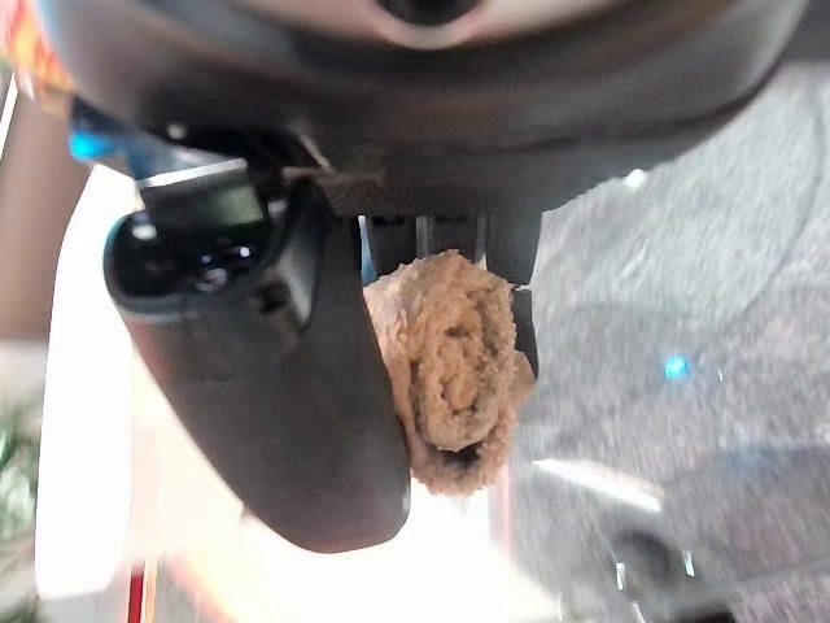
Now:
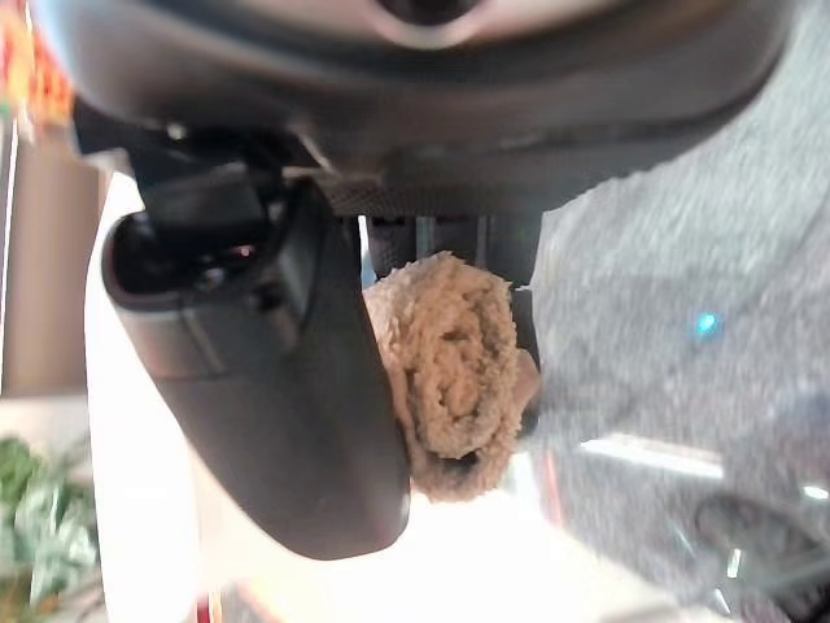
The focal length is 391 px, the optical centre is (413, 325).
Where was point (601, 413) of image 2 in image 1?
[545, 440]
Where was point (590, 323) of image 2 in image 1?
[547, 356]
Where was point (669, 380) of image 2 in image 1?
[608, 420]
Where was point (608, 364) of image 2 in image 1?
[557, 396]
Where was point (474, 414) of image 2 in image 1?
moved
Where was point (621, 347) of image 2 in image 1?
[571, 381]
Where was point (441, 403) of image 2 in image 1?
moved
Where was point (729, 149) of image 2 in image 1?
[695, 215]
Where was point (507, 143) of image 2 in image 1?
on the gripper
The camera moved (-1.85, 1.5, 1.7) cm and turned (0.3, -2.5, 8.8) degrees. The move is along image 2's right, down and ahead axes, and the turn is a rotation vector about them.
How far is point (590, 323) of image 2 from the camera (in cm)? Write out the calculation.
In image 1: (547, 356)
Lens distortion: small
Corrected for the turn = (547, 356) rotated by (-0.3, 2.5, -8.8) degrees = (570, 336)
Parallax in x = 570 - 590 = -20 px
Pixels from centre = 570 - 413 = 157 px
Depth = (focal length * move right - pixels from centre * move ahead) / parallax = (391 * (-1.85) - 157 * 1.7) / (-20) = (-723.35 - 266.9) / (-20) = -990.25 / (-20) = 49.5 cm
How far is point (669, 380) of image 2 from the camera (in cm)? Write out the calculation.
In image 1: (608, 420)
Lens distortion: small
Corrected for the turn = (608, 420) rotated by (-0.3, 2.5, -8.8) degrees = (643, 391)
Parallax in x = 643 - 669 = -26 px
Pixels from centre = 643 - 413 = 230 px
Depth = (focal length * move right - pixels from centre * move ahead) / parallax = (391 * (-1.85) - 230 * 1.7) / (-26) = (-723.35 - 391) / (-26) = -1114.35 / (-26) = 42.9 cm
